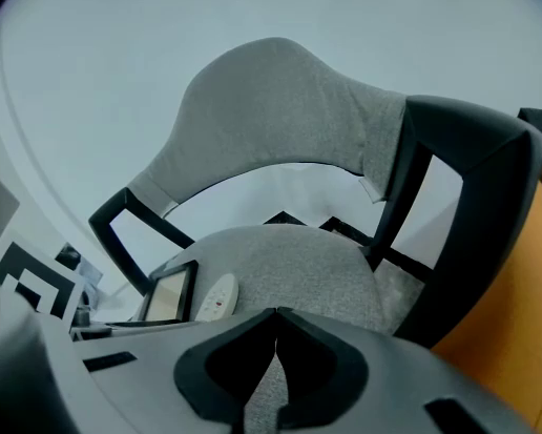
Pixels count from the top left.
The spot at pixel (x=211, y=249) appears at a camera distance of 32 cm.
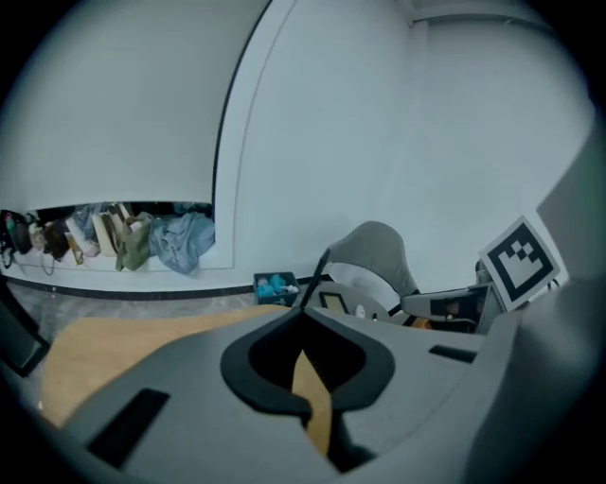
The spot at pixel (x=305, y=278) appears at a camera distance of 118 cm.
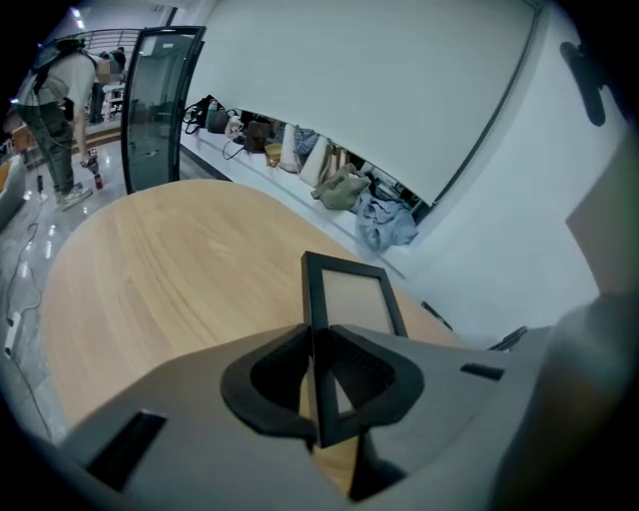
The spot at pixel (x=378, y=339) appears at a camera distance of 7 cm.
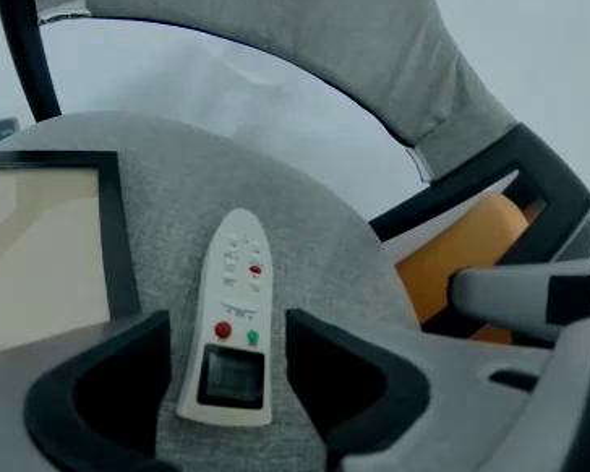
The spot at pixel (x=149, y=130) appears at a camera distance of 20 cm.
